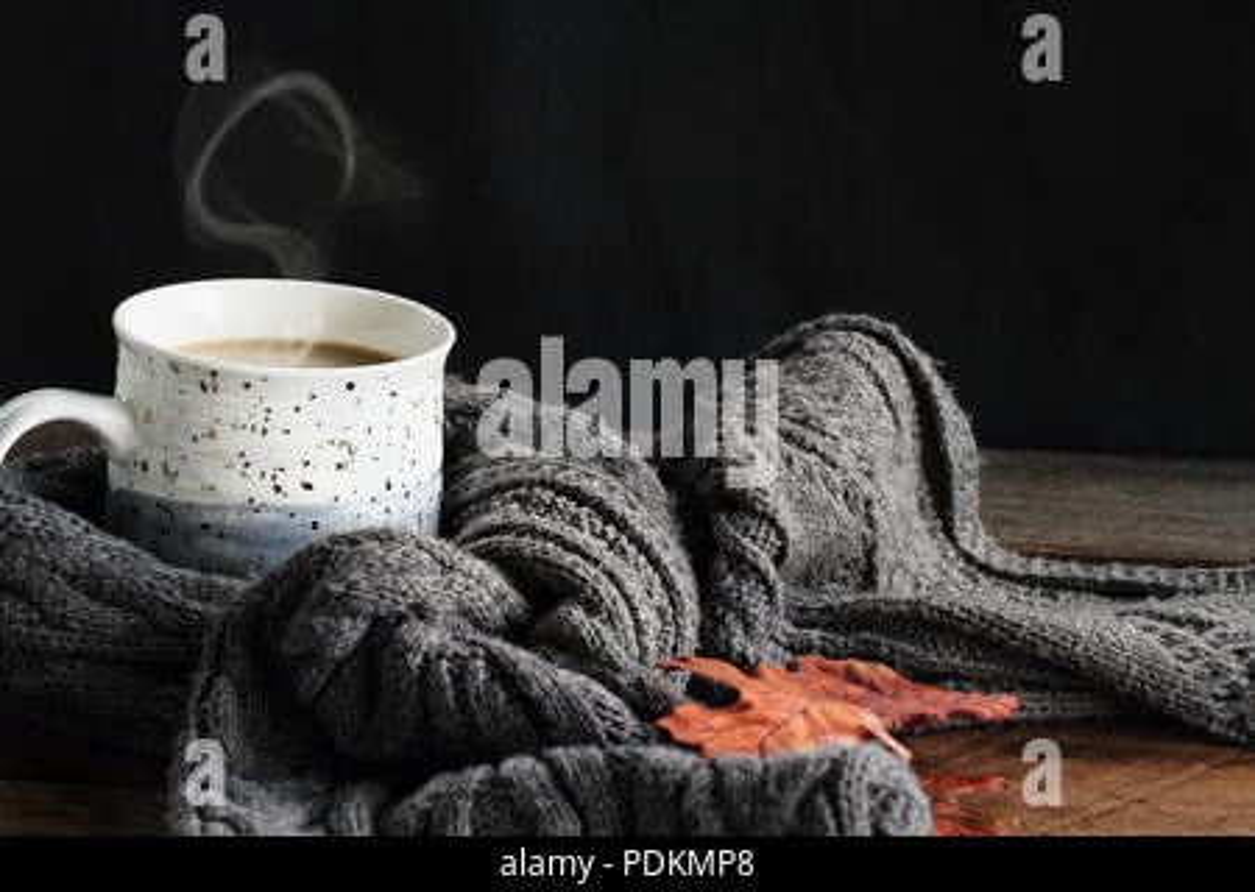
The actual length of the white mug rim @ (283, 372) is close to 9 cm.
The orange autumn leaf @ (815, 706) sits 70 cm from the camera.
